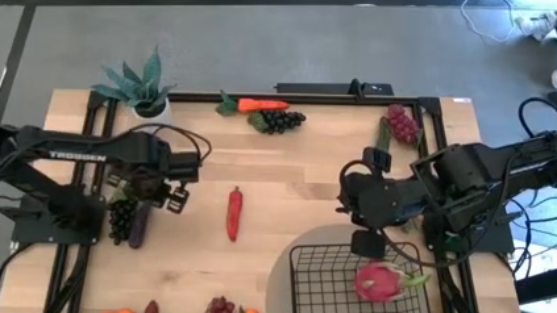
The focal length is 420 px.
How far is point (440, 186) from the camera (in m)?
0.594
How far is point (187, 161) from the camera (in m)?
0.821
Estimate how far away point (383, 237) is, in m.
0.682
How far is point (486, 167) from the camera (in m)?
0.552
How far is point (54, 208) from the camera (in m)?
0.889
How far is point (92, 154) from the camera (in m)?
0.712
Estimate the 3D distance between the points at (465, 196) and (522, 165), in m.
0.106
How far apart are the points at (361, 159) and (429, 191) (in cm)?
16.4
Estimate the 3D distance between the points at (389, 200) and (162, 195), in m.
0.536
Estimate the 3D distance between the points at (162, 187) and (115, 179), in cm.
10.2
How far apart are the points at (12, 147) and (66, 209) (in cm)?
20.5
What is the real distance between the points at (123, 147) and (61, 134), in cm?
10.1
